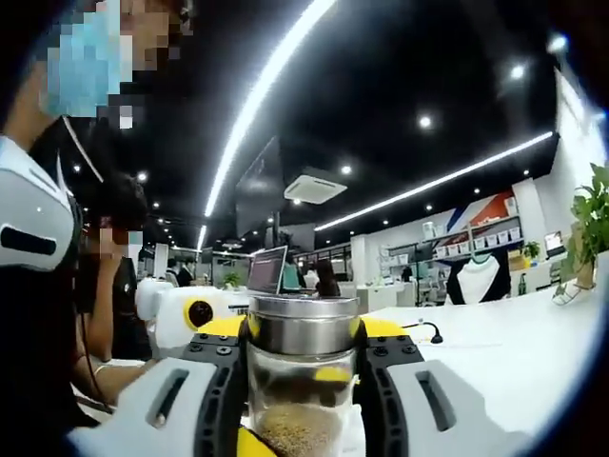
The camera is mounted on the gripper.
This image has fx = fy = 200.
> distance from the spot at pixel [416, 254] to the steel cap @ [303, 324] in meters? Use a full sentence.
The segment joining the spot at pixel [416, 254] and the steel cap @ [303, 324] has a length of 3.96 m.
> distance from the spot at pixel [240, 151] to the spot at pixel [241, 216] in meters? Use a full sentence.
The segment joining the spot at pixel [240, 151] and the spot at pixel [241, 216] has a length of 2.04 m.
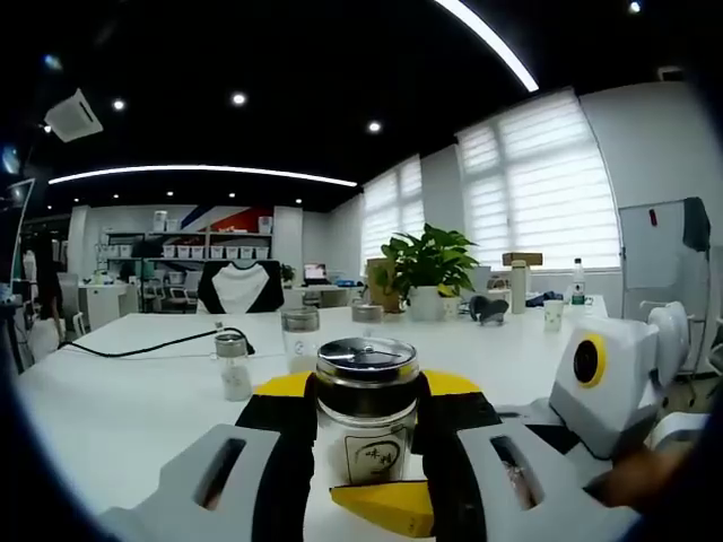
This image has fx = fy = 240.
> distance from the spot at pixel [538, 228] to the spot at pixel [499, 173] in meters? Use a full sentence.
The segment joining the spot at pixel [538, 228] and the spot at pixel [499, 173] has a length of 0.73 m.
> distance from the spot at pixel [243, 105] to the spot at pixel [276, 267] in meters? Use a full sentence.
The segment joining the spot at pixel [243, 105] and the spot at pixel [276, 267] has a length of 2.39 m.
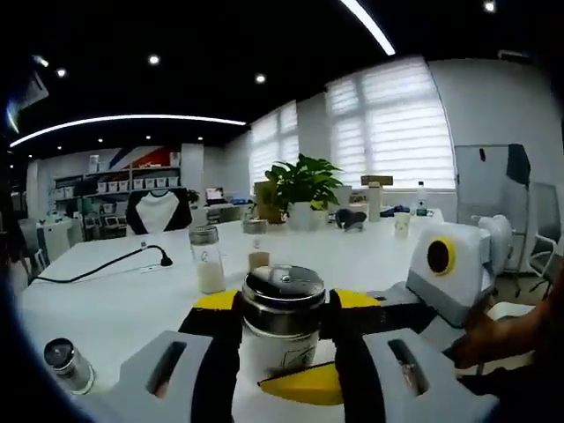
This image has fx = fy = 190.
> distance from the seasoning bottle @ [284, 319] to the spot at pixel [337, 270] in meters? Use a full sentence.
The segment joining the seasoning bottle @ [284, 319] and the spot at pixel [337, 270] has a length of 0.34 m.
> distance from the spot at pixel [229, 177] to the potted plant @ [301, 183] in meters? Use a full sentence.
The segment joining the spot at pixel [229, 177] and the potted plant @ [301, 183] has a length of 4.57 m.
